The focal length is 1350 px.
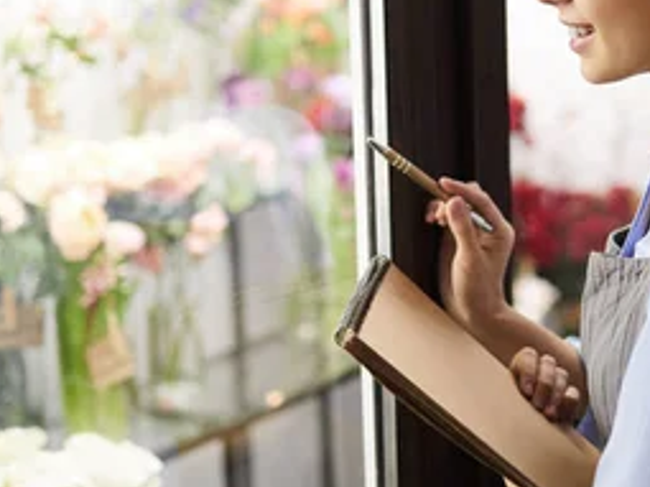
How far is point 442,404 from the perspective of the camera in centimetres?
109

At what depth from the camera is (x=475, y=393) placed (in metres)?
1.19

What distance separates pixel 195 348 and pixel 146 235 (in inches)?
8.2

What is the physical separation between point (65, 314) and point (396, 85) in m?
0.50

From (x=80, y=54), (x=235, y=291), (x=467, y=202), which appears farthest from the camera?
(x=235, y=291)

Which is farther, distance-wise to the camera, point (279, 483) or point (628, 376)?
point (279, 483)

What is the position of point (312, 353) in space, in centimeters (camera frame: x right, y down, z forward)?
(-2, 17, 214)

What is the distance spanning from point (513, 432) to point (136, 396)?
0.76 m

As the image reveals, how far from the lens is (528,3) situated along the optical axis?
1876 millimetres

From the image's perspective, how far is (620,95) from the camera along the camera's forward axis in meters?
2.29

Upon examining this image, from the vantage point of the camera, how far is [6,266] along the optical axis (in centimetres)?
158

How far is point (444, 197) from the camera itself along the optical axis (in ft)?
4.46

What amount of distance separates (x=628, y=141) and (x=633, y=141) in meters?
0.01

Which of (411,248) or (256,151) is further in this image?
(256,151)

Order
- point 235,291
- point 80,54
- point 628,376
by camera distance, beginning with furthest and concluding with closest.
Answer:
point 235,291 → point 80,54 → point 628,376

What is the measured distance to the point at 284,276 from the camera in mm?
2037

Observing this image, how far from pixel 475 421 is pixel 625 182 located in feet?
4.20

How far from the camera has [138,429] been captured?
185 cm

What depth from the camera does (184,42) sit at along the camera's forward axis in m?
1.84

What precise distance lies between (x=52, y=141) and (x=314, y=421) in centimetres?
75

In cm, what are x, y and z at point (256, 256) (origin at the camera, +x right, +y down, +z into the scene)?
(-10, 2, 199)

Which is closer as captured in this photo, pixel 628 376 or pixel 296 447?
pixel 628 376

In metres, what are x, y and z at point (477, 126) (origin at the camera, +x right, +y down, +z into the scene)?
(0.18, -0.14, 1.56)
